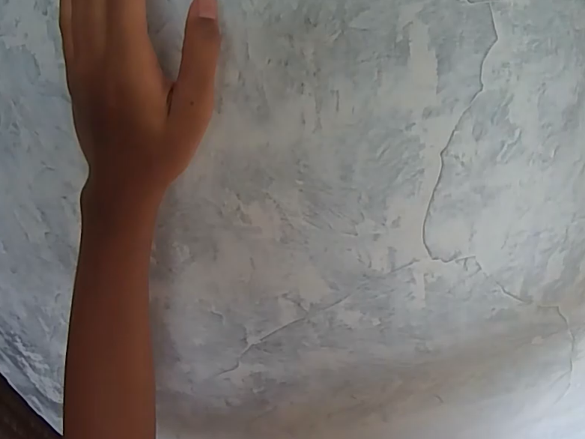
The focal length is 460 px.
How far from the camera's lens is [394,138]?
0.280m

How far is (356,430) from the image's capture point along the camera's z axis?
0.499m

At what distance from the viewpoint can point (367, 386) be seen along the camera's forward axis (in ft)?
1.452

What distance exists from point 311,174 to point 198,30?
12.2cm

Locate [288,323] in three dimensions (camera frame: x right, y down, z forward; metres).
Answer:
(-0.005, 0.084, 0.374)

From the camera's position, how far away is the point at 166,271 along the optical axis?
13.32 inches

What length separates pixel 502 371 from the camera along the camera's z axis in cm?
44.9

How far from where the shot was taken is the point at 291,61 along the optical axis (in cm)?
25.1

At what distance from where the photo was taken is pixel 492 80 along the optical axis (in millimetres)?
254

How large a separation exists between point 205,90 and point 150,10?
64mm

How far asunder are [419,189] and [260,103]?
12.1cm

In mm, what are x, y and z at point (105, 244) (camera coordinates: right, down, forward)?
(-111, 15, 254)

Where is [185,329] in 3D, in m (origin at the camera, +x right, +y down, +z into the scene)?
(-0.095, 0.092, 0.379)

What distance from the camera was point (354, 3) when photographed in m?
0.231

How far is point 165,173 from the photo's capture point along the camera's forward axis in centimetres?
24.2

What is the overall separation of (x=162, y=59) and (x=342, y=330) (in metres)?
0.258
